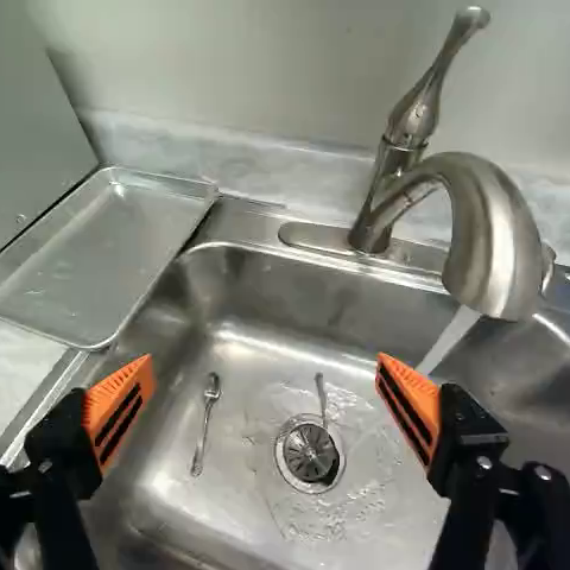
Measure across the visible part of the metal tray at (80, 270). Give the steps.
Physical size ≈ 31.8 cm
Endpoints: (24, 327), (173, 178)
Size in pixels = sqrt((173 - 24)^2 + (327 - 178)^2) = 211 px
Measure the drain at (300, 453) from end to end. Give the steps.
Physical size ≈ 10.6 cm
Endpoints: (274, 453), (341, 453)
Size in pixels = 341 - 274 = 67 px
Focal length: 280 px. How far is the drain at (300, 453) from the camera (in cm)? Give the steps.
Depth = focal length * physical size / size in pixels = 280 * 10.6 / 67 = 44.3 cm
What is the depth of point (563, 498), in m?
0.089
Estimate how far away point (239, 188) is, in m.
0.489
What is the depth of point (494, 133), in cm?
34.8
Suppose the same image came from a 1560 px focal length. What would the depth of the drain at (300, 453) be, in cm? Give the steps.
Depth = focal length * physical size / size in pixels = 1560 * 10.6 / 67 = 246.8 cm
